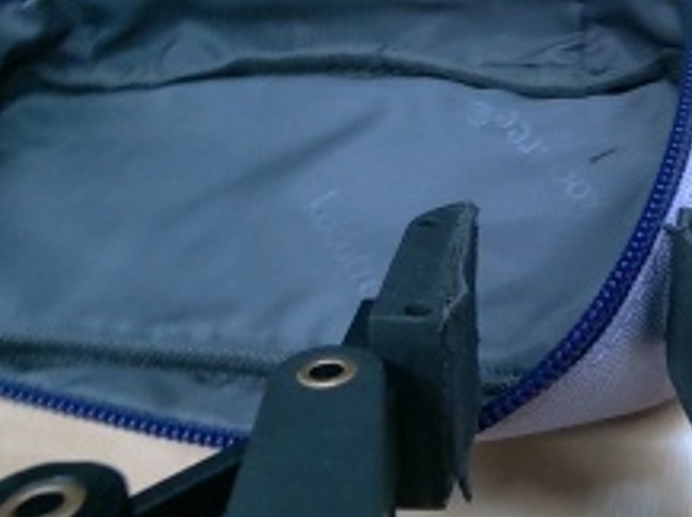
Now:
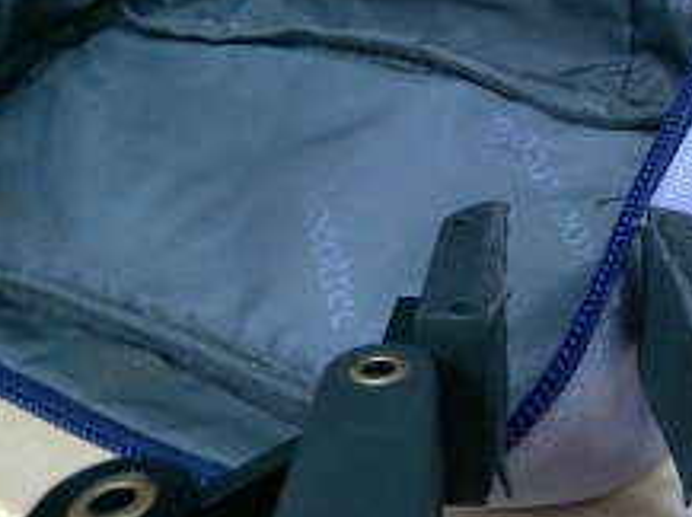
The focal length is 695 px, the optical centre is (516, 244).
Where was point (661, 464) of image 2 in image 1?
hidden
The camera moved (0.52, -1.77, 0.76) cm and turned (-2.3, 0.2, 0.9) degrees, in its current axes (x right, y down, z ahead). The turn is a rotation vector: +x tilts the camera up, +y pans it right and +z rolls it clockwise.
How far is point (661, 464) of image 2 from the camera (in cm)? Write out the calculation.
In image 1: hidden, so can't triangulate
Depth by eye: about 10.7 cm
